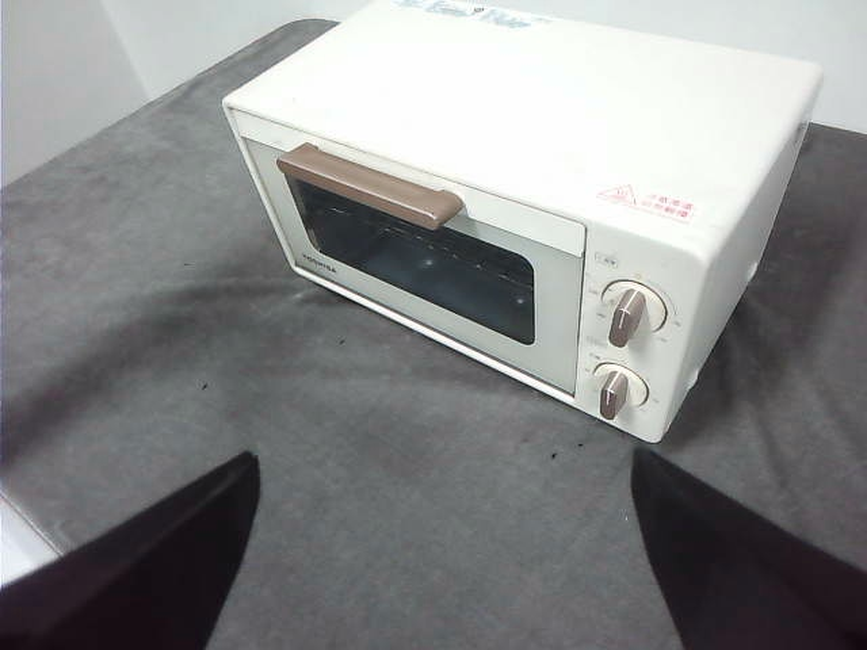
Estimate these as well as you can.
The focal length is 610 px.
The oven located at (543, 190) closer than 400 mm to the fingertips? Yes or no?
Yes.

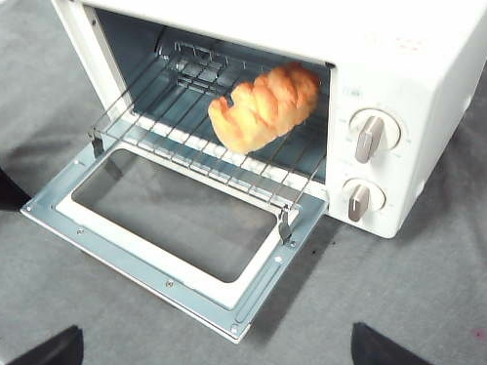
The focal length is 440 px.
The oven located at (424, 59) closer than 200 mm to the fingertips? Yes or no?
No.

